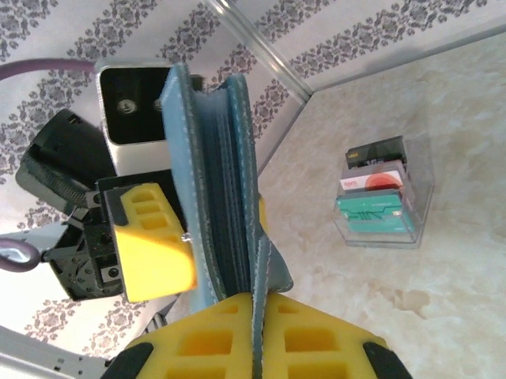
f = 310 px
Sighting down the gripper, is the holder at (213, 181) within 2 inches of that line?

Yes

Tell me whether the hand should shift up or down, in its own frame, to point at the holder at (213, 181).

Up

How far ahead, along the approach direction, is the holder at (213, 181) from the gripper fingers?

Around 2.1 centimeters

